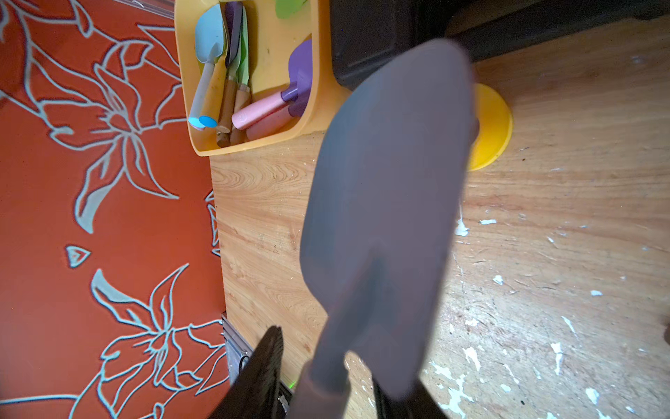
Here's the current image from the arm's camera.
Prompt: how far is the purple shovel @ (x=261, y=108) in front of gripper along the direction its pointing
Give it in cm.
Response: 28.9 centimetres.

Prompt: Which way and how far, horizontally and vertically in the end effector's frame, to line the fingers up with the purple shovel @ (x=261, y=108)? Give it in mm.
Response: Left: 96 millimetres; up: 53 millimetres.

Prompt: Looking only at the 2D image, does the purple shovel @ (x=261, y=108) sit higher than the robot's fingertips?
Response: Yes.

